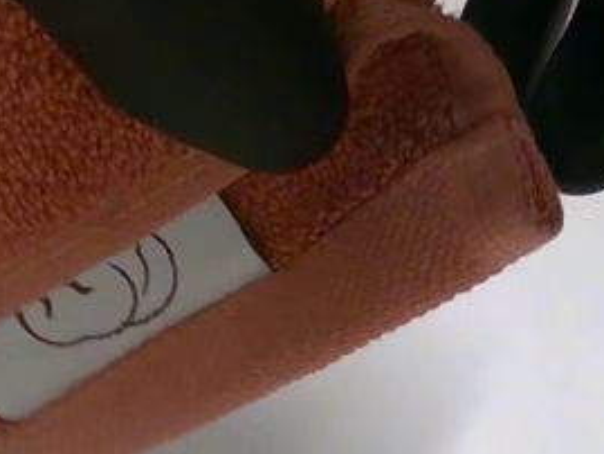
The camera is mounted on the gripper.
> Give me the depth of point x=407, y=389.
27.1 centimetres
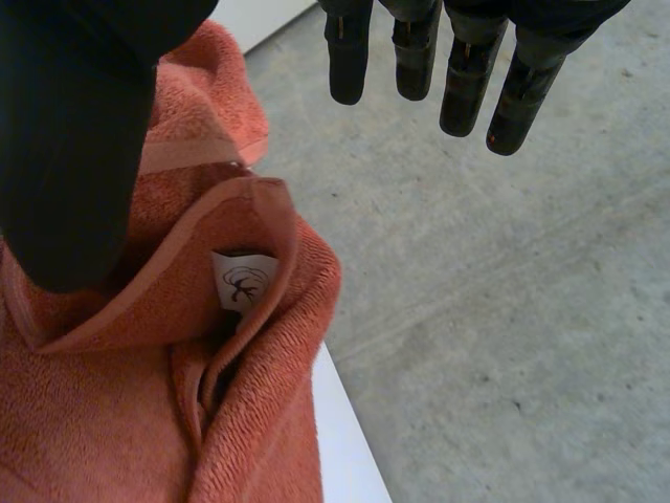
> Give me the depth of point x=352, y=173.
60.4 centimetres
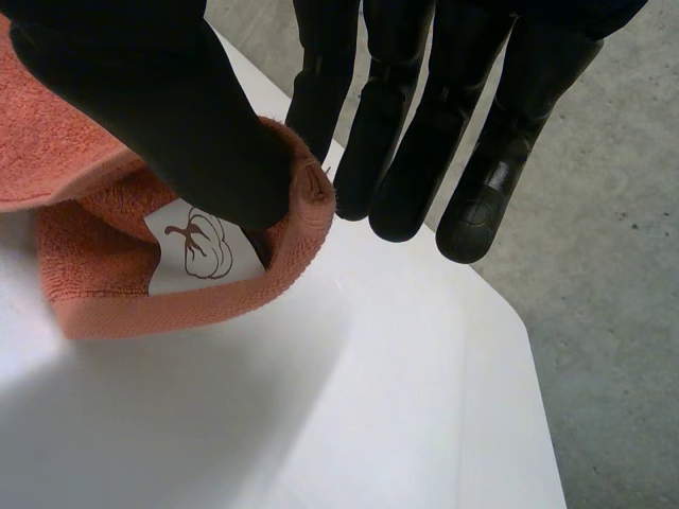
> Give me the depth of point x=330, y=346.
28.5 centimetres
